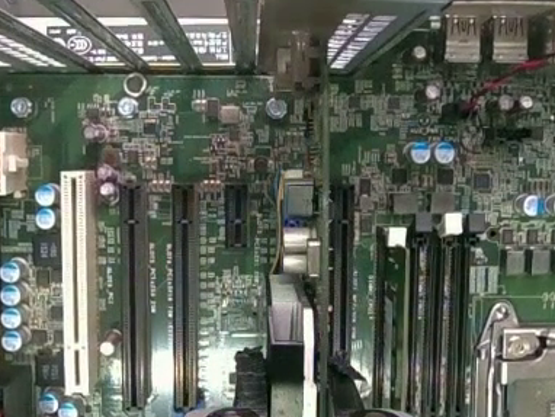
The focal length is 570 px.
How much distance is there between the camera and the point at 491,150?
230 millimetres

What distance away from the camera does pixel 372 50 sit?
0.570ft

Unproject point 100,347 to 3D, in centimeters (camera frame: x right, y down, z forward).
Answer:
(-6.8, 5.4, 22.0)

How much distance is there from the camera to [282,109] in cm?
22.5

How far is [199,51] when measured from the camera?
0.624ft

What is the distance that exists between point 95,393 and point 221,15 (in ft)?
0.529

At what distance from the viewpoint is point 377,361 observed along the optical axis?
0.766 feet

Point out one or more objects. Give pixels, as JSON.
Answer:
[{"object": "gpu", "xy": [295, 349]}]

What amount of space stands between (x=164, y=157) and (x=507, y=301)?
15.0cm

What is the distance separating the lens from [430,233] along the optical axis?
21.5cm

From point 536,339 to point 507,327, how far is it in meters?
0.013

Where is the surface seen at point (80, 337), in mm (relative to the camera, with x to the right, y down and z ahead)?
(-75, 49, 217)

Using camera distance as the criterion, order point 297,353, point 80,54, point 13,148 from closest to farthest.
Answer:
1. point 297,353
2. point 80,54
3. point 13,148

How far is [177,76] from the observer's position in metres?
0.223

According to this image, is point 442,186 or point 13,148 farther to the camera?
point 442,186

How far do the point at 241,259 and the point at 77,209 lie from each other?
0.066 m

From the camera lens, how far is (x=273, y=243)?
22.9 centimetres

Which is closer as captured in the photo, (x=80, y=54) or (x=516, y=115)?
(x=80, y=54)
